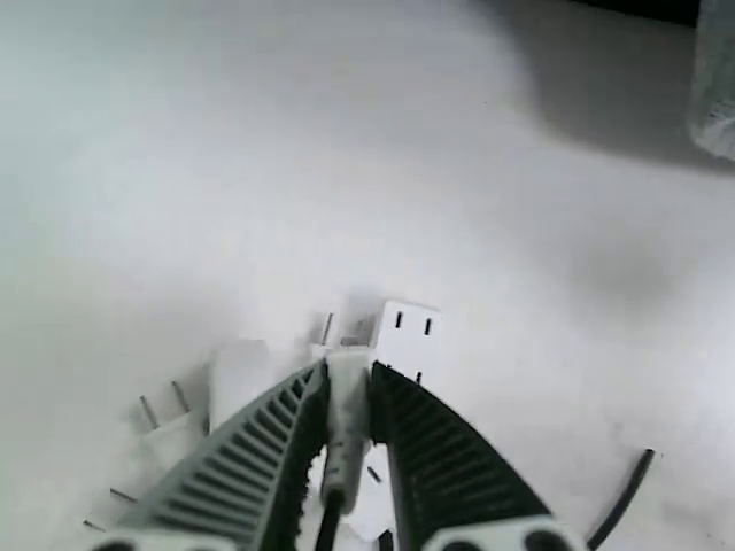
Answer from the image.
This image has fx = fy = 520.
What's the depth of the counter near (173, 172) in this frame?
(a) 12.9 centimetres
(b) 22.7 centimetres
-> b
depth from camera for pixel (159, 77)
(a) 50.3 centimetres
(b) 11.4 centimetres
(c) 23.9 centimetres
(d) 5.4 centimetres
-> c
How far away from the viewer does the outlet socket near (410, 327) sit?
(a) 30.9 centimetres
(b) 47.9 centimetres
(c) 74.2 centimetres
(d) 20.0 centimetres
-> d
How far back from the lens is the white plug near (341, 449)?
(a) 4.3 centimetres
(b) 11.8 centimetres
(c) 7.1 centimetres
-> b
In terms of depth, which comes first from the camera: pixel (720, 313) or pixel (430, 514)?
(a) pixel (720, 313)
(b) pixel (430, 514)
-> b
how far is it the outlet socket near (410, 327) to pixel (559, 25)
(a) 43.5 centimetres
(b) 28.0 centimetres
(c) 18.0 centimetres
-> c
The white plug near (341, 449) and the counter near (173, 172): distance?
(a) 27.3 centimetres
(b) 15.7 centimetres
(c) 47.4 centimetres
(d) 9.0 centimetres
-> b
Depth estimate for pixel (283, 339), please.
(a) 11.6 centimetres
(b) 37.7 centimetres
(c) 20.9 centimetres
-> c
